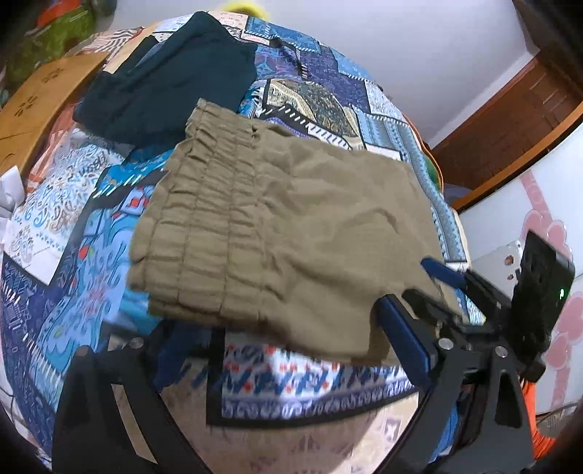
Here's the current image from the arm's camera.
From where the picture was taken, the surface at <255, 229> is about 10.3cm away.
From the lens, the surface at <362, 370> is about 10.5cm away.
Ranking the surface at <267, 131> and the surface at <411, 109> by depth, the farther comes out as the surface at <411, 109>.
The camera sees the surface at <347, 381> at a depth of 10.0cm.
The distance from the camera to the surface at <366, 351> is 10.3cm.
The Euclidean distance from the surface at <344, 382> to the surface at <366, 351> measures 2.1cm.
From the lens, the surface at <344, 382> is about 9.9cm away.
